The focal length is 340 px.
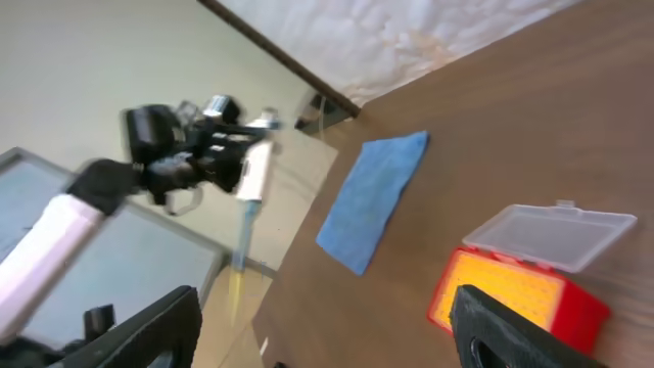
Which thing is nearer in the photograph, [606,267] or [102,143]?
[606,267]

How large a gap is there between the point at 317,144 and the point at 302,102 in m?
0.266

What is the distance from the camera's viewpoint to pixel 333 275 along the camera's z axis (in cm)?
71.7

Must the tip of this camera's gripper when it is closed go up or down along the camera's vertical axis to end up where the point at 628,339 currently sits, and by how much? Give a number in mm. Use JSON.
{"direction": "down", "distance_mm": 85}

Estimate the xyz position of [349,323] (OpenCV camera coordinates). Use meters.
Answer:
(0.043, 0.238, 0.575)

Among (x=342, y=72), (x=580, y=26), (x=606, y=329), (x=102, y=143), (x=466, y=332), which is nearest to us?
(x=466, y=332)

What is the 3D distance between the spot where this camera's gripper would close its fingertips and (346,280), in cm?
58.2

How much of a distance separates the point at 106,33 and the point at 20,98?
50.5 centimetres

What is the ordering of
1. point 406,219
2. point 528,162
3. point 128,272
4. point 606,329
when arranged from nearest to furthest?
1. point 606,329
2. point 528,162
3. point 406,219
4. point 128,272

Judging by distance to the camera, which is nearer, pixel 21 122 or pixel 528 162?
pixel 528 162

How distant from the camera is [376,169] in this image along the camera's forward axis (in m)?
0.781

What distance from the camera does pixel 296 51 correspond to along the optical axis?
3.398ft

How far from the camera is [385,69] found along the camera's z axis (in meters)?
0.873

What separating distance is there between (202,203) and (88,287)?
0.607 m

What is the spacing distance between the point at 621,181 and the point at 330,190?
29.05 inches

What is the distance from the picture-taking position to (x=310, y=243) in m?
0.933

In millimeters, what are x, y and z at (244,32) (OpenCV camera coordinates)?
(-255, -486, 1055)

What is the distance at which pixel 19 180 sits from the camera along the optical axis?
58.83 inches

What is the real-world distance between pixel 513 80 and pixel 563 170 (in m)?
0.210

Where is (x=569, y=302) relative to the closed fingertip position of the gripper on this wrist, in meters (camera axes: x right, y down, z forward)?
(0.184, 0.057, 0.151)

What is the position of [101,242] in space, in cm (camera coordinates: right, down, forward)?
(-100.4, 25.7, 149.1)

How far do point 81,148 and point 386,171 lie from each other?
1644 millimetres

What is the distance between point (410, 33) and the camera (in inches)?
27.99

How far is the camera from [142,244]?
5.084 ft

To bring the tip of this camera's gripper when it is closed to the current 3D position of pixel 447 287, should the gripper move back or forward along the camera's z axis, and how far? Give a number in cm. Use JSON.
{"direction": "forward", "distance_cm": 24.9}

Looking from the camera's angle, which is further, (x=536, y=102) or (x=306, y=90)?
(x=306, y=90)

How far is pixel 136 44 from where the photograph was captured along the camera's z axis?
1.729 m
